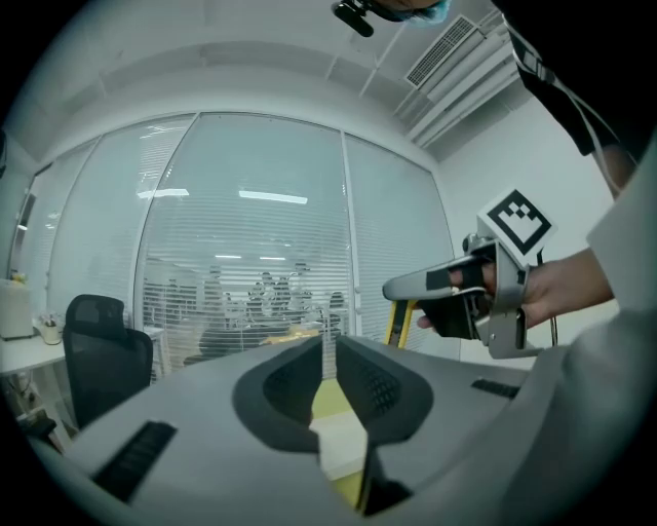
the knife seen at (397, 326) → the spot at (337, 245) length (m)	0.651
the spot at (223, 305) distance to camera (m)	0.566
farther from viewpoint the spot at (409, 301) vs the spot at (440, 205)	spot at (440, 205)
